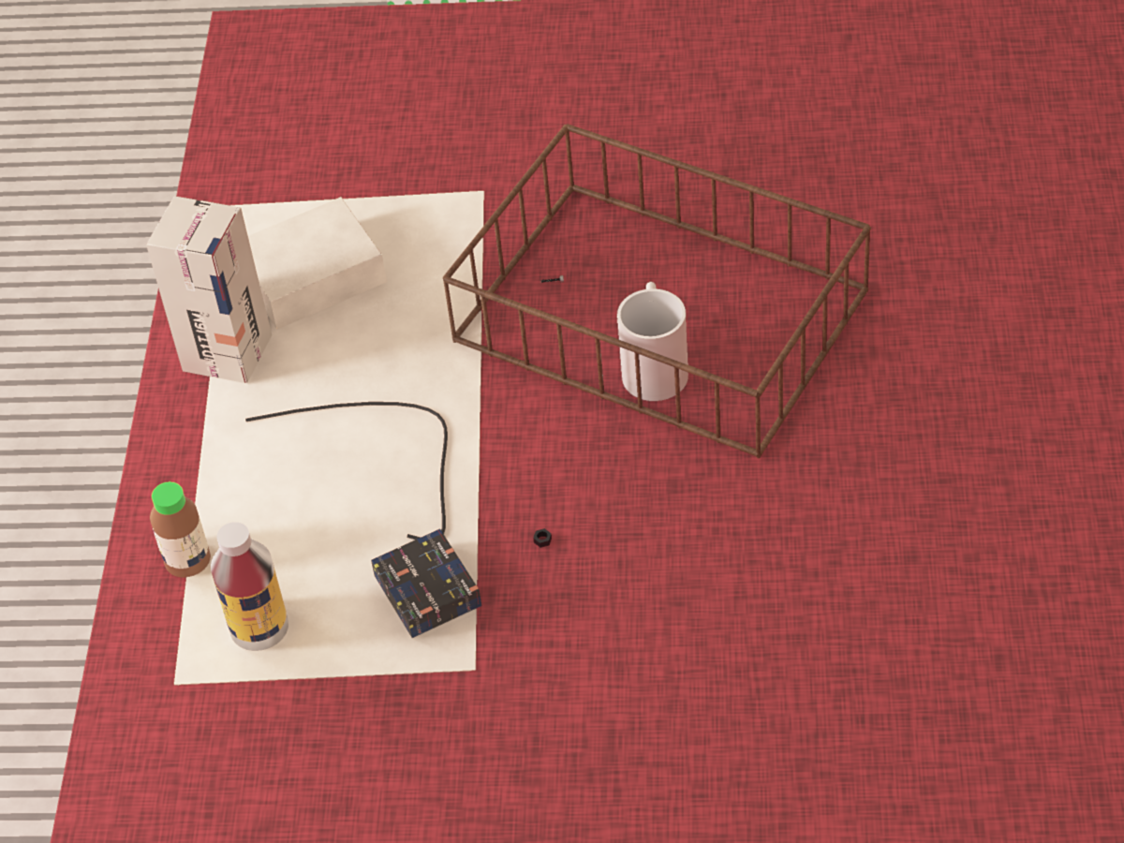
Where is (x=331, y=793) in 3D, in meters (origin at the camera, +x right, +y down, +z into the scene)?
(-0.212, 0.341, 2.177)

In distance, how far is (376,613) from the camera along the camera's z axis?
2.304m

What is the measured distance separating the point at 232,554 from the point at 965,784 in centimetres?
69.9

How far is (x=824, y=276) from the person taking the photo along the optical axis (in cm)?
254.7

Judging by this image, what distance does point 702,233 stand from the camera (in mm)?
2600

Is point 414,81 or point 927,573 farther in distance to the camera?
point 414,81

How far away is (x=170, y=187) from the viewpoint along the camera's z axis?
13.068 feet

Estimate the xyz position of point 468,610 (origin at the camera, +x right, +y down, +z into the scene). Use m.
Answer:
(-0.090, 0.182, 2.295)

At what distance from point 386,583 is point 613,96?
2.461ft

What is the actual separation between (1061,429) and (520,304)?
0.561 meters

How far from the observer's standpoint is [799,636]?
2.253 m

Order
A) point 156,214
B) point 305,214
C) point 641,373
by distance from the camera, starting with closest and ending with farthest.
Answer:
point 641,373
point 305,214
point 156,214

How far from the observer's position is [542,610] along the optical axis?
2.294m

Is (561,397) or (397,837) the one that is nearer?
(397,837)

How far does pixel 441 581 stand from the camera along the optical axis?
7.510ft

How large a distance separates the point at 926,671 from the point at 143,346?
6.114 ft

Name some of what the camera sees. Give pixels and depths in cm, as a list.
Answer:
- nut (542, 541): 233.8 cm

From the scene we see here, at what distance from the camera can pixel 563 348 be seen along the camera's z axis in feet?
8.003
